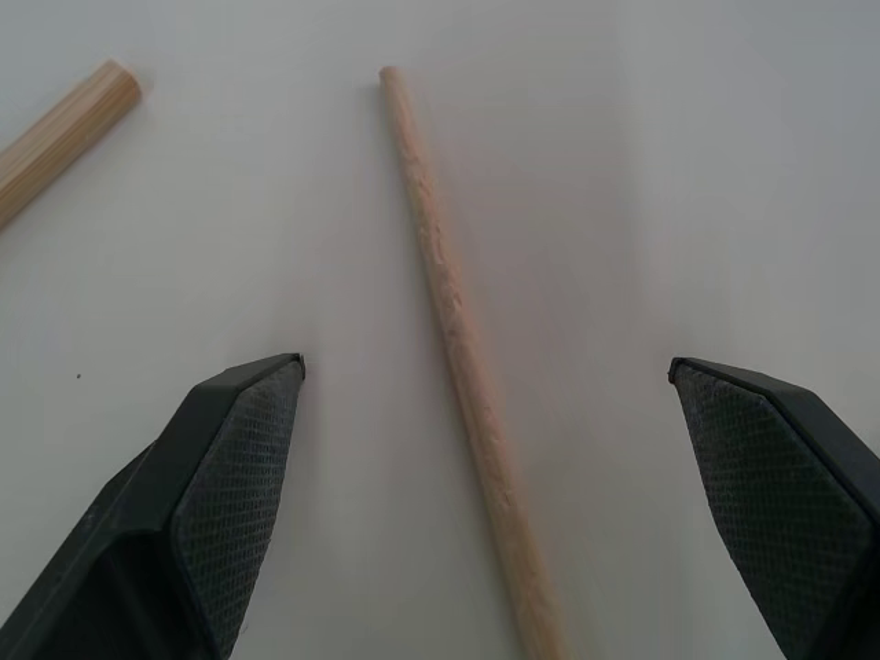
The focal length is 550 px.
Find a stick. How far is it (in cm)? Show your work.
Position in the image: (99, 102)
Endpoints: (38, 120), (73, 159)
Span in the image = √((73 − 38)² + (159 − 120)²) = 52 px
True span ≈ 1.1 cm
Distance from the camera = focal length × true span ÷ span in the image = 550 × 1.1 ÷ 52 = 11.6 cm
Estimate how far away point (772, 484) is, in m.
0.071
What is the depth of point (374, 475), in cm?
10.3
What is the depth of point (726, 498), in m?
0.082
